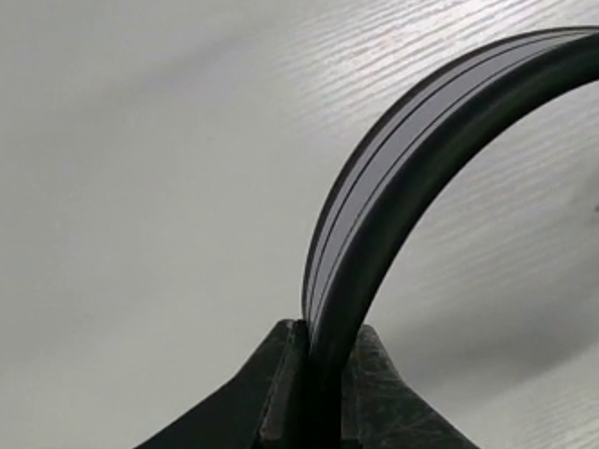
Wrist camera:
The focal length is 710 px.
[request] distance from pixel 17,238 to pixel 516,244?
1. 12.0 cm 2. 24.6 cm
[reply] 2
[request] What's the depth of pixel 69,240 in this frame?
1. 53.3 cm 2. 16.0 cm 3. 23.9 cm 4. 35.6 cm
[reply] 4
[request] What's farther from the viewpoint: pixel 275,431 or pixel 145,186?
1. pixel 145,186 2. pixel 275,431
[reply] 1
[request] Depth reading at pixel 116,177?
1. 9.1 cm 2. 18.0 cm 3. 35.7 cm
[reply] 3
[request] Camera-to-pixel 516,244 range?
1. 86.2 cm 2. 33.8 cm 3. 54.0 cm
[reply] 2
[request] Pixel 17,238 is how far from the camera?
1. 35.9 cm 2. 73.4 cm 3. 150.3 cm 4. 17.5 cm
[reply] 1
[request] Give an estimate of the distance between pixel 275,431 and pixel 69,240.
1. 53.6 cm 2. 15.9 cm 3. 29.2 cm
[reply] 3
